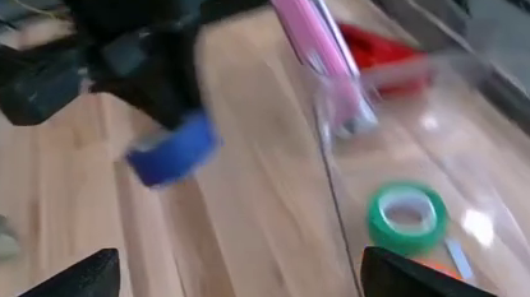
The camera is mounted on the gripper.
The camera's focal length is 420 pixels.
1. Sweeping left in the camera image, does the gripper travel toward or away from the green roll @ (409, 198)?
away from
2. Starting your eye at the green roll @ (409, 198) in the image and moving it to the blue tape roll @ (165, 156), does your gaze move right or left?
left
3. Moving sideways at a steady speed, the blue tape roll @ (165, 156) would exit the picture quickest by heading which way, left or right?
left
